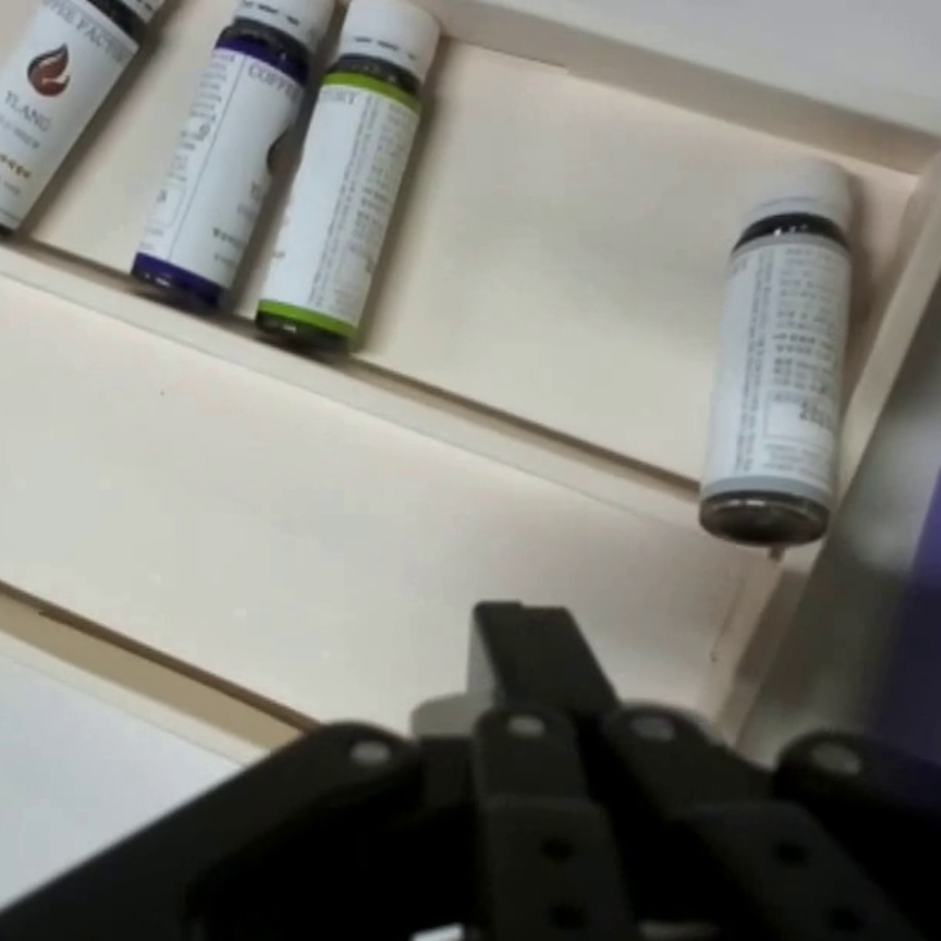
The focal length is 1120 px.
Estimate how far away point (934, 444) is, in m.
0.24
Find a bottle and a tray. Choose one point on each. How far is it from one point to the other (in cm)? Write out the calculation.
Bottle: at (781, 357), depth: about 21.3 cm
Tray: at (17, 493), depth: about 29.6 cm
Offset in the image plane: about 16.9 cm
Depth offset = 29.6 - 21.3 = 8.3 cm
Total distance = sqrt(offset in the image plane^2 + depth offset^2) = sqrt(16.9^2 + 8.3^2) = 18.8 cm
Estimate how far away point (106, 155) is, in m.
0.29
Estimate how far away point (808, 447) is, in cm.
20.5
